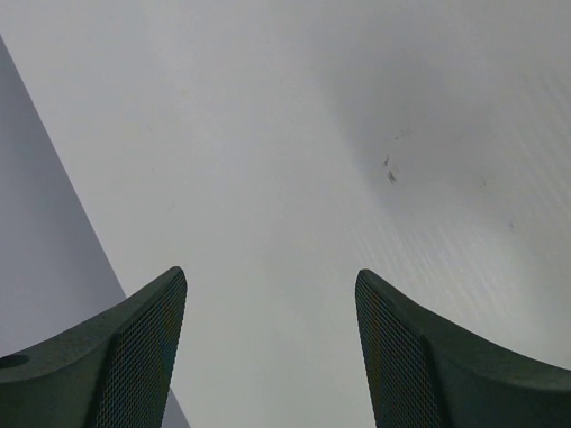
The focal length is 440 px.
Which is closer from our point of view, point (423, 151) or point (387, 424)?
point (387, 424)

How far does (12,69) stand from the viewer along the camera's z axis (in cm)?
43.0

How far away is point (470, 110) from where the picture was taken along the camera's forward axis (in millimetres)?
200

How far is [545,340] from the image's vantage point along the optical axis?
0.207m

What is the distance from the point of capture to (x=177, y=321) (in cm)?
13.2

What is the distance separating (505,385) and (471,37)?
0.177 meters

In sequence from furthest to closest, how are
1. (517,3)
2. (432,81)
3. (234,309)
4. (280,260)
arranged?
(234,309), (280,260), (432,81), (517,3)

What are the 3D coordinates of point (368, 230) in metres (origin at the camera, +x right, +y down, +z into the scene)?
(0.046, 0.009, 0.246)

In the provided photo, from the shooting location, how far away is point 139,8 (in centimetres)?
29.8

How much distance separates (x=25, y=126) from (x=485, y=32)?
0.424 metres

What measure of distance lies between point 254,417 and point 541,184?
0.887ft

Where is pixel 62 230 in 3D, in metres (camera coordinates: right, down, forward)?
(-0.223, 0.017, 0.430)

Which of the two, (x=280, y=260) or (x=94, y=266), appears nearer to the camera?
(x=280, y=260)

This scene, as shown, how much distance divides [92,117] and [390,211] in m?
0.264

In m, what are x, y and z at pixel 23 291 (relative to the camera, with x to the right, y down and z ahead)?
(-0.239, 0.071, 0.389)

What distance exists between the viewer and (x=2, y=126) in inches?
16.68

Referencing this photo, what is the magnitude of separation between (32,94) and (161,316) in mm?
386

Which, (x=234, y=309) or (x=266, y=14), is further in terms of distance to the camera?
(x=234, y=309)

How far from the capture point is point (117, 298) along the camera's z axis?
1.429 feet

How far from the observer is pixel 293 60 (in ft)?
0.797

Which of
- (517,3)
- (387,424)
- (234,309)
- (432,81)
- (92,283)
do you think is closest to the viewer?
(387,424)

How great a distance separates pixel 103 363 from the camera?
7.5cm

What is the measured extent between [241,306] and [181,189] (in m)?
0.097
